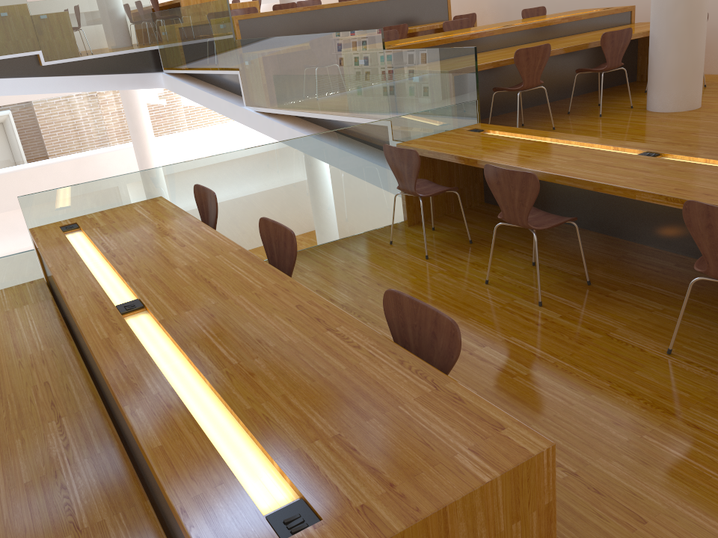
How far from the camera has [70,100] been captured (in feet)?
44.7

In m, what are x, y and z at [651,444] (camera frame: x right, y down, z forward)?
(1.02, 0.62, 2.31)

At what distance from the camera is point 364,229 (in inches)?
189

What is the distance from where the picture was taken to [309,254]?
14.9 feet

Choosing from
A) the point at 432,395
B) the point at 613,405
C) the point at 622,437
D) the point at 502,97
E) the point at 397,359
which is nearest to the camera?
the point at 432,395

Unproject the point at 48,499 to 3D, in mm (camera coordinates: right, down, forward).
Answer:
(-930, 691, 1981)

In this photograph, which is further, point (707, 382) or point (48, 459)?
point (707, 382)

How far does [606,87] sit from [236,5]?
603 cm

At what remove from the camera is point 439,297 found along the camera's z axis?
3652 millimetres

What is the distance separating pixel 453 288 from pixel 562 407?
127cm

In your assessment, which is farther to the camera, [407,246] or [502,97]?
[502,97]

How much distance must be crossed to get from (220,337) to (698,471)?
1.62 meters

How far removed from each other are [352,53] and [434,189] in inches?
90.4

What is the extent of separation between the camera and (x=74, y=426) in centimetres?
234

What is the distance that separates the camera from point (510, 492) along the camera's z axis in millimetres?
1416

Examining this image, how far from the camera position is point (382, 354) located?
1913 mm

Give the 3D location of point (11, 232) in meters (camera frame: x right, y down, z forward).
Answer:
(-7.25, -0.77, 13.86)

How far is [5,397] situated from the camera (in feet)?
8.50

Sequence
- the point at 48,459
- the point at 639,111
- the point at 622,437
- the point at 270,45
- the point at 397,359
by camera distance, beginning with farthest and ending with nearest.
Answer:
the point at 270,45
the point at 639,111
the point at 622,437
the point at 48,459
the point at 397,359

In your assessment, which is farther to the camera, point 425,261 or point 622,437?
point 425,261

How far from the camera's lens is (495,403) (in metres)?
2.65

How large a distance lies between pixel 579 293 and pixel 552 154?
86 cm

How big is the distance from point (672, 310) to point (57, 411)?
2.75m
